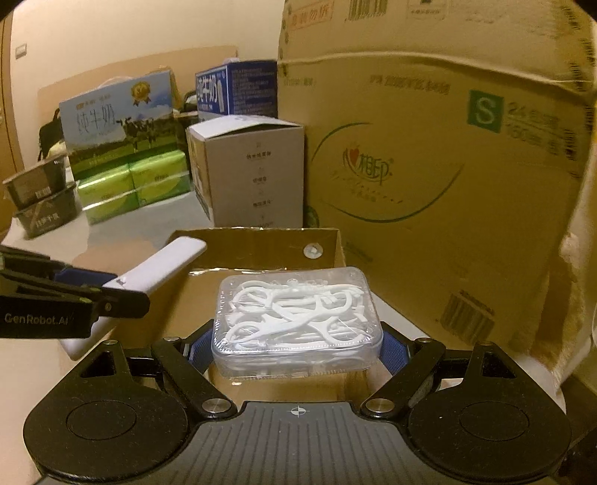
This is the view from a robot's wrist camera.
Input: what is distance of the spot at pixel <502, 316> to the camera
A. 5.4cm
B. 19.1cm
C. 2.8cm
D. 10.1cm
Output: B. 19.1cm
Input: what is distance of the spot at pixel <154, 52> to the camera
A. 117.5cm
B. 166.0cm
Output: A. 117.5cm
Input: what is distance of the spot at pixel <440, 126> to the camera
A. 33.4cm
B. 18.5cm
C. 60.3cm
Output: B. 18.5cm
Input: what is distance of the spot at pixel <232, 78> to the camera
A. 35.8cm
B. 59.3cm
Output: A. 35.8cm
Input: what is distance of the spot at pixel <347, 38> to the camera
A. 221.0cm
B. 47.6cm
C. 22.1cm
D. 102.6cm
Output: C. 22.1cm
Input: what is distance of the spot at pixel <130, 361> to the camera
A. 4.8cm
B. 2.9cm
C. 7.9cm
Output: C. 7.9cm
